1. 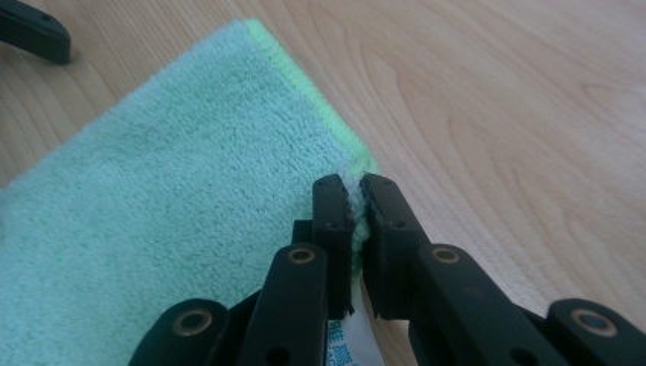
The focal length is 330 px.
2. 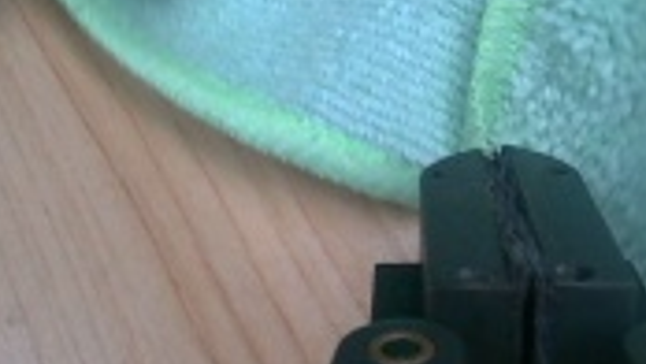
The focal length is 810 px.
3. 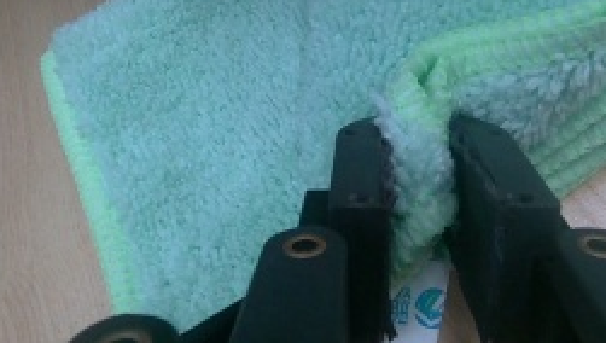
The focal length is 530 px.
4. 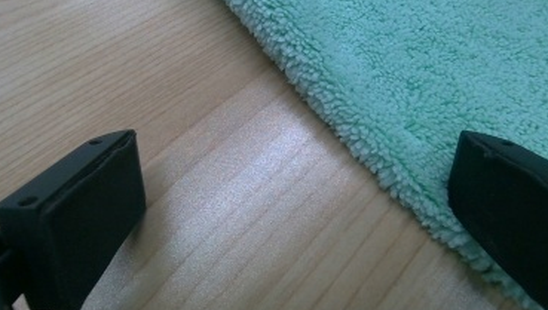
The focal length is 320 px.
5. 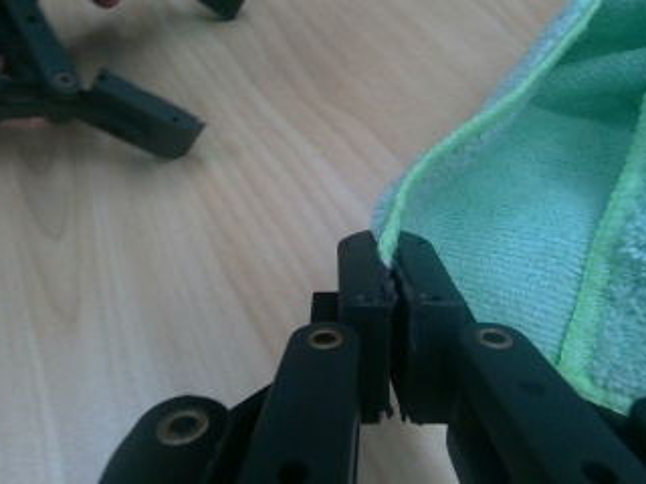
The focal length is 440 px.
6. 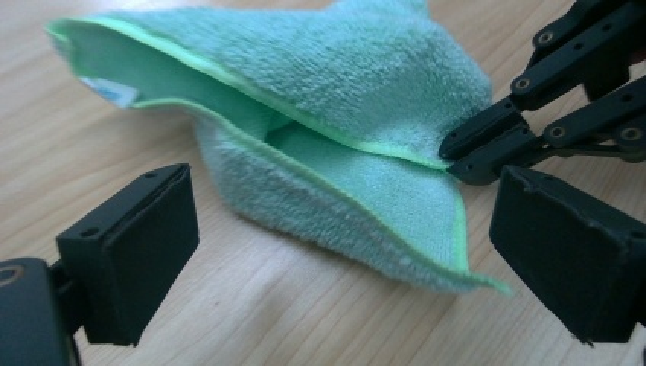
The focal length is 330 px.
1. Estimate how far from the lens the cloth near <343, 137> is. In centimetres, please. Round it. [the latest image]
About 17 cm.
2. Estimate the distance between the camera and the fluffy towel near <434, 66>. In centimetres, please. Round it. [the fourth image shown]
About 10 cm.
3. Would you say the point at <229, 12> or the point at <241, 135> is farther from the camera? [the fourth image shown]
The point at <229, 12>.
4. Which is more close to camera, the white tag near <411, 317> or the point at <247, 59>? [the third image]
The white tag near <411, 317>.
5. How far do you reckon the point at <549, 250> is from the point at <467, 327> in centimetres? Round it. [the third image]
About 3 cm.
